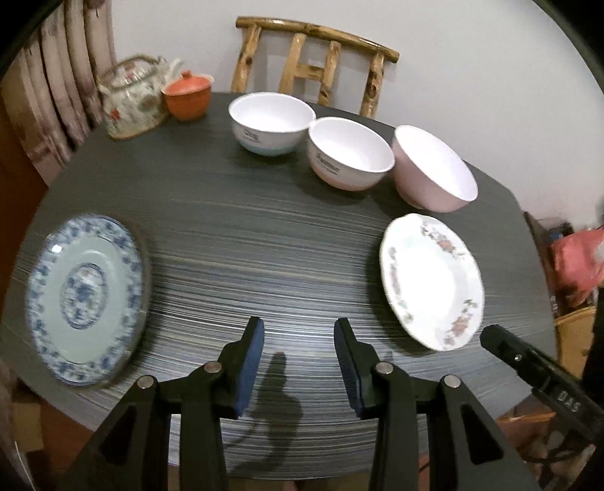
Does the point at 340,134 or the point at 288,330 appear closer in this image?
the point at 288,330

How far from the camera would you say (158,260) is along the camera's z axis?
213 mm

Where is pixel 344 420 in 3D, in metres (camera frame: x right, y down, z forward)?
(0.045, 0.154, 0.182)

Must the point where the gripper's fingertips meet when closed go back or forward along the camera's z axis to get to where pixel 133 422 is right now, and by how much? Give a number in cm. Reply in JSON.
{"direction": "back", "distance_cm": 8.4}

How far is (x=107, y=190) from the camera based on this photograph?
23.4cm

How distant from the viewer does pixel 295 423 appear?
17.4cm

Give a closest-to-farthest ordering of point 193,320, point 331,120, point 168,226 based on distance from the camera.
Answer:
point 193,320
point 168,226
point 331,120

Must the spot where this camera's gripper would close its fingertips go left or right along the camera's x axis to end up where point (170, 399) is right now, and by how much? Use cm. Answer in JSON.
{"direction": "left", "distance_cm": 4.5}

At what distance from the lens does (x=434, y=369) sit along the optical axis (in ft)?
0.716

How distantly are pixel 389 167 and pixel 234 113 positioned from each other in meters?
0.213

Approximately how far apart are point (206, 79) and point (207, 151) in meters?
0.145

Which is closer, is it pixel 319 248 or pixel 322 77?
pixel 319 248

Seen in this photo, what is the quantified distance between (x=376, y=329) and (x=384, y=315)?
1.9cm

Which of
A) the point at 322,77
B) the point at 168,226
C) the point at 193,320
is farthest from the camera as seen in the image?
the point at 322,77

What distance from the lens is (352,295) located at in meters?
0.240

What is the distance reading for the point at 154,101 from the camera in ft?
0.855

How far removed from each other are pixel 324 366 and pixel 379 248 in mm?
154

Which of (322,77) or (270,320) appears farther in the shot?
(322,77)

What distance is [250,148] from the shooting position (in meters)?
0.276

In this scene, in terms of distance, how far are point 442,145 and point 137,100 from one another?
506 millimetres

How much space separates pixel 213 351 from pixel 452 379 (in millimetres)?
188

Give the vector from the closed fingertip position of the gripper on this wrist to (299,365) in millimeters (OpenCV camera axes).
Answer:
(2, 62, 68)

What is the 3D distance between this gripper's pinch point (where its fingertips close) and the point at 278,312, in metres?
0.089

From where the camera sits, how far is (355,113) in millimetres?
582

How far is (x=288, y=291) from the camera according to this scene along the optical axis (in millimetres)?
228

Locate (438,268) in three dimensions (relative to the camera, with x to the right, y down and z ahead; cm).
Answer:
(19.0, 1.1, 27.2)

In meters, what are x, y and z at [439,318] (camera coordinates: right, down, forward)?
(0.171, 0.071, 0.237)
